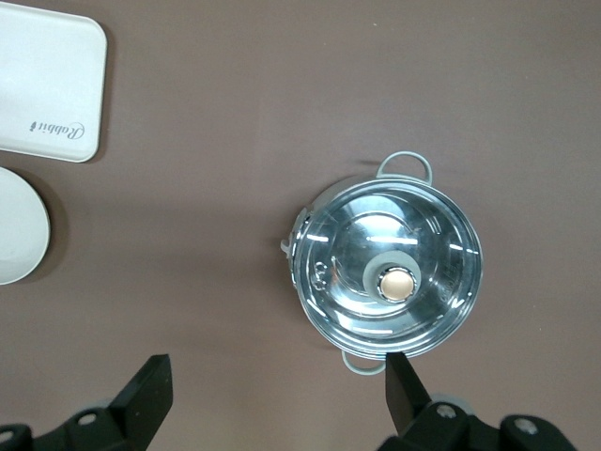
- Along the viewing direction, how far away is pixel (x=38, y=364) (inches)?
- Estimated at 25.3 inches.
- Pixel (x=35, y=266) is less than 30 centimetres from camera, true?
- no
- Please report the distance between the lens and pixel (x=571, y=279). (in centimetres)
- 60.0 centimetres, roughly.
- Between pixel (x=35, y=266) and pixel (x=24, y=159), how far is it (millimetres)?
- Around 178 millimetres, point to point.
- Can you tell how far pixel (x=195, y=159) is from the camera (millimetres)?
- Its depth is about 586 millimetres.
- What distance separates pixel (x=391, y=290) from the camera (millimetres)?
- Approximately 422 millimetres.
